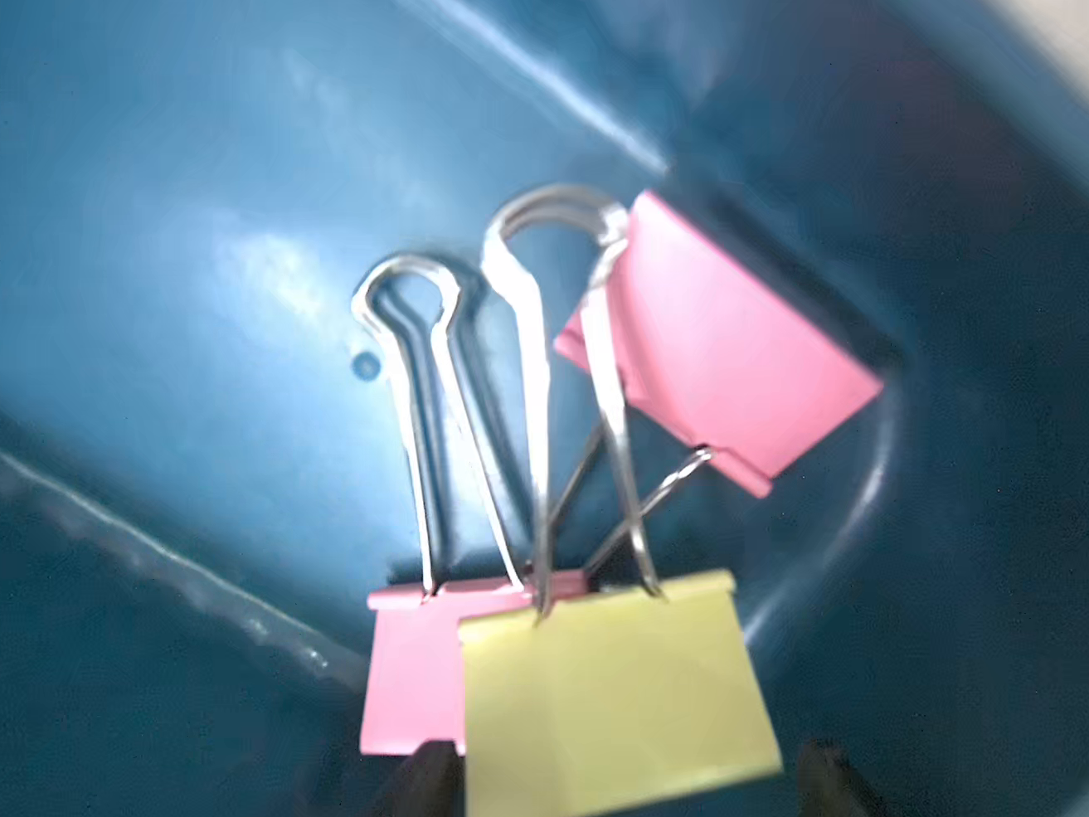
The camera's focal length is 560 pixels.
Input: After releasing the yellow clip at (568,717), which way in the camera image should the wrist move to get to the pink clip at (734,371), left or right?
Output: right
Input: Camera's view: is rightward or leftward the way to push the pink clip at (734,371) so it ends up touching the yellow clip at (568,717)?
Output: leftward
